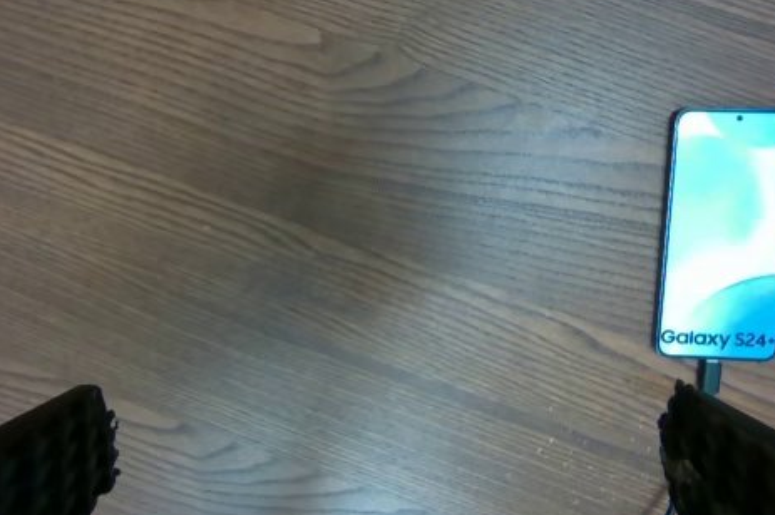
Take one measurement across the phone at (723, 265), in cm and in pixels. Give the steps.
Actual span ≈ 15.7 cm
Edges: (714, 358), (739, 109)
Apparent span = sqrt((739 - 714)^2 + (358 - 109)^2) = 250 px
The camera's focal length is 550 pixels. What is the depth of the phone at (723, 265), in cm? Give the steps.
Distance = focal length * actual span / apparent span = 550 * 15.7 / 250 = 34.5 cm
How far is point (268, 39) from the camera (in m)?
0.35
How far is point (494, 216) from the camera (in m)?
0.35
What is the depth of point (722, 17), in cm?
33.0
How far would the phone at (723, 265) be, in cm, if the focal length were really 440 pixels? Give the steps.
Distance = focal length * actual span / apparent span = 440 * 15.7 / 250 = 27.6 cm
